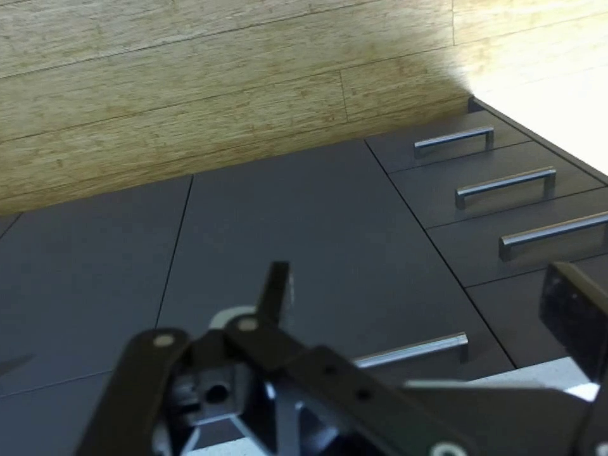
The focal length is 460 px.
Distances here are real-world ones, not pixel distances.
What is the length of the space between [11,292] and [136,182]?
48.8cm

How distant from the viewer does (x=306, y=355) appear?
96 mm

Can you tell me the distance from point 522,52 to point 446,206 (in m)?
0.655

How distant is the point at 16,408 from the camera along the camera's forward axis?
0.582m

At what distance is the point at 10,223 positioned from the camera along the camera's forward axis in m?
1.135

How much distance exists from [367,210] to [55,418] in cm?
54.7

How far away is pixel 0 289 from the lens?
0.858 m

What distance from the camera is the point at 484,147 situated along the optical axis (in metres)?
0.960

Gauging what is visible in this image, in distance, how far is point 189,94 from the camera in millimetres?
1159

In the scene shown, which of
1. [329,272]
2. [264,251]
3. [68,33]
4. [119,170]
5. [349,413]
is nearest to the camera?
[349,413]

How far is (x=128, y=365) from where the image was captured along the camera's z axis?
10.1cm

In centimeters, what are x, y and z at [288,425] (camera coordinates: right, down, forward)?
(-0.3, 4.1, 9.8)

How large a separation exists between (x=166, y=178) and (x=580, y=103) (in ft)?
3.778

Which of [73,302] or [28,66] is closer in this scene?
[73,302]

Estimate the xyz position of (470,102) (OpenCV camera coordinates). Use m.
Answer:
(0.446, -0.336, 1.221)

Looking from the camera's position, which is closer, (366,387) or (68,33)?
(366,387)

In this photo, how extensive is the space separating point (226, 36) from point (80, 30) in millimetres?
321

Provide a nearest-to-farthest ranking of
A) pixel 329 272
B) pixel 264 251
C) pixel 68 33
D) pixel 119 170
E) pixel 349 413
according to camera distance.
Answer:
pixel 349 413
pixel 329 272
pixel 264 251
pixel 68 33
pixel 119 170

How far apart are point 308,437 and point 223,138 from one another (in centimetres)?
116.9

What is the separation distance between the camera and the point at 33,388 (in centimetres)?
60.7

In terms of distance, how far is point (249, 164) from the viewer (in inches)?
45.18

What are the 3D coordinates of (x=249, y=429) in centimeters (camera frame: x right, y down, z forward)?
(-1.3, 4.8, 11.2)

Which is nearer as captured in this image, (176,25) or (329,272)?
(329,272)
